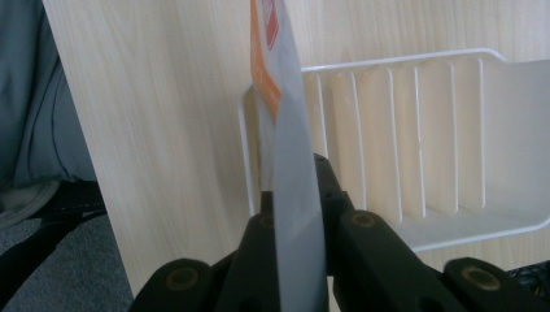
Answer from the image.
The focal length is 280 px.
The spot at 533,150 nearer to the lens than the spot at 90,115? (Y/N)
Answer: Y
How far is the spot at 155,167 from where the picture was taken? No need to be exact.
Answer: around 27 cm
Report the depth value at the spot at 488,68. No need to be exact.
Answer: around 23 cm
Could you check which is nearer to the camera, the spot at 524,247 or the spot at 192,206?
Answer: the spot at 192,206
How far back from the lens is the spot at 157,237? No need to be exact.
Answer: around 28 cm
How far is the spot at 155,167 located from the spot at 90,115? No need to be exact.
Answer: around 7 cm
